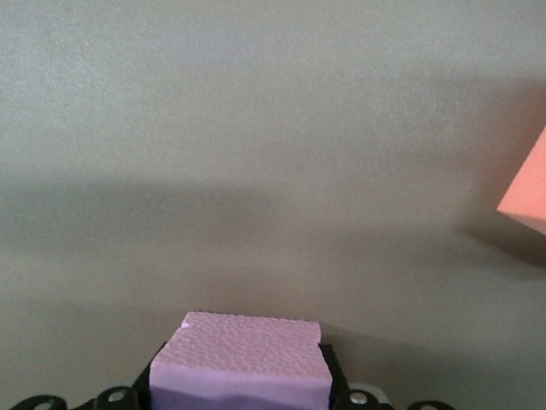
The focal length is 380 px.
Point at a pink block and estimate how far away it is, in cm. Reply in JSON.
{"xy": [241, 383], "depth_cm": 11.6}
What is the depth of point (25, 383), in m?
0.180
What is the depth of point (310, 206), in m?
0.160
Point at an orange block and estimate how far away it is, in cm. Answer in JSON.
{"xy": [544, 195], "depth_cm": 13.5}
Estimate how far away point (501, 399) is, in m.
0.171
